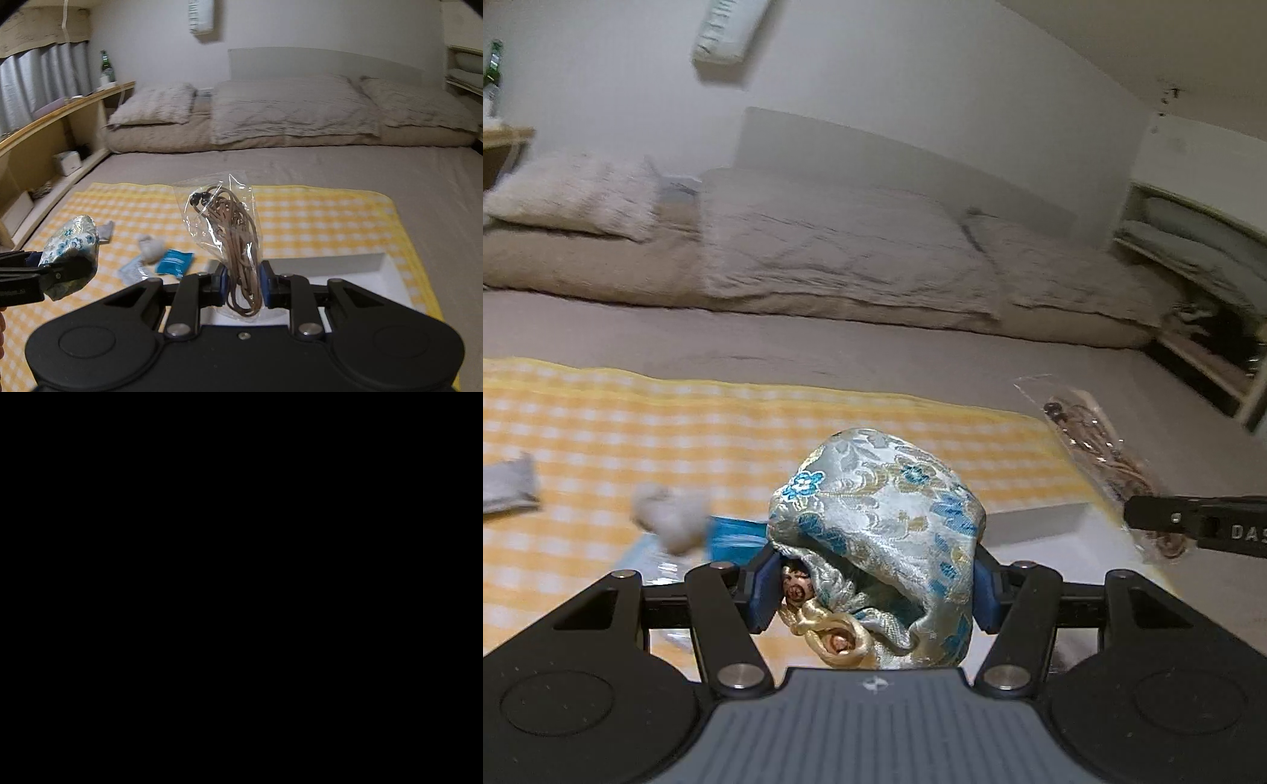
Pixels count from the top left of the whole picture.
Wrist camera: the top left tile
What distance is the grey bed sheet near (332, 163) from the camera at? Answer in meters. 0.719 meters
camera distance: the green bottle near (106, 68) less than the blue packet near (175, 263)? no
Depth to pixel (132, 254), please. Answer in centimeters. 45.4 centimeters
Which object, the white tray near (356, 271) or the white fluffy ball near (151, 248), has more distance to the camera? the white fluffy ball
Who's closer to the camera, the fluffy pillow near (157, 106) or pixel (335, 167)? pixel (335, 167)
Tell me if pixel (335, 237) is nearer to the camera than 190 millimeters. no
